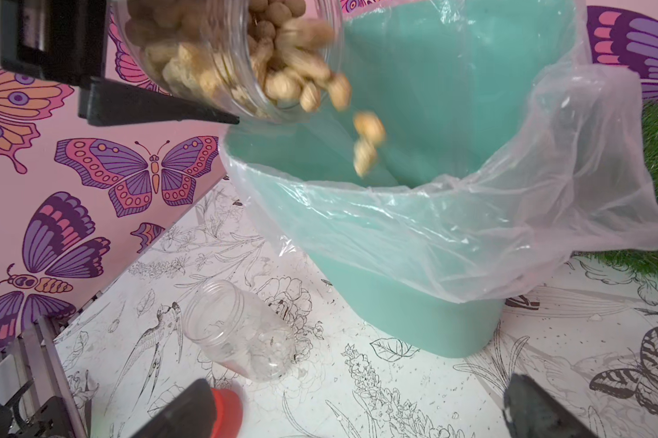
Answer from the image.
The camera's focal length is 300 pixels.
Relative to the camera, the open jar near (x=216, y=42) sits at a depth of 0.149 m.
The horizontal and vertical correction to target the open jar near (x=216, y=42) is 0.072 m to the left and 0.097 m up.
